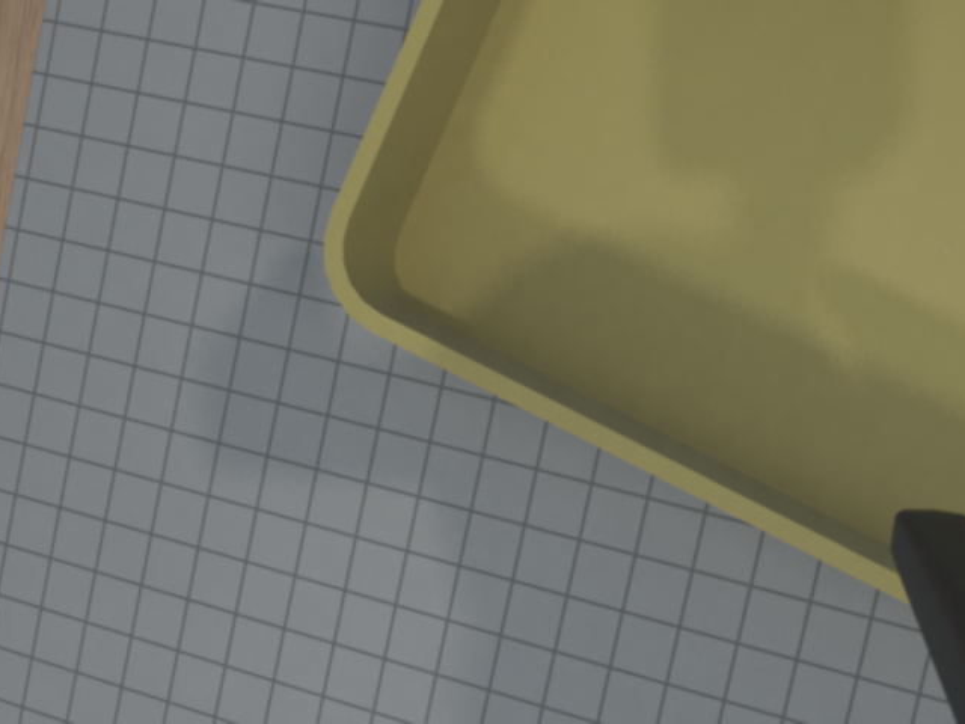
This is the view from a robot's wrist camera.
Prompt: how much to nudge the hand left or right for the tray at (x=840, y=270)
(in centimeters) Number only. Positive means right.
Response: +7.4

Prompt: how much to nudge the hand left or right for point (x=94, y=64)
(in centimeters) Number only. Count right as positive.
Response: -8.9

Prompt: how much to nudge the hand left or right for point (x=760, y=448)
(in centimeters) Number only. Count right as positive.
Response: +5.9

Prompt: How far does the hand have to reach forward to get level with the tray in centimeters? Number only.
Response: 14.0

Prompt: How much reach is still needed along the approach axis to get level with point (x=760, y=448) in centimeters? Number only.
Response: 12.9

